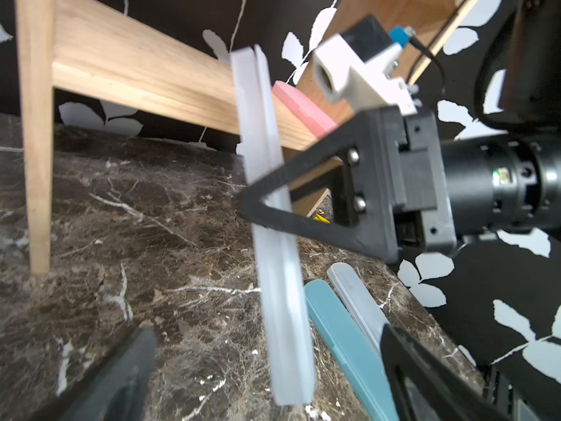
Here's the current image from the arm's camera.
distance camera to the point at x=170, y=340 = 266mm
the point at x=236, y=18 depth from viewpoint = 466mm
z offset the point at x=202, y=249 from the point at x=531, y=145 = 246mm
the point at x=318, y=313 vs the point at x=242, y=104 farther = the point at x=318, y=313
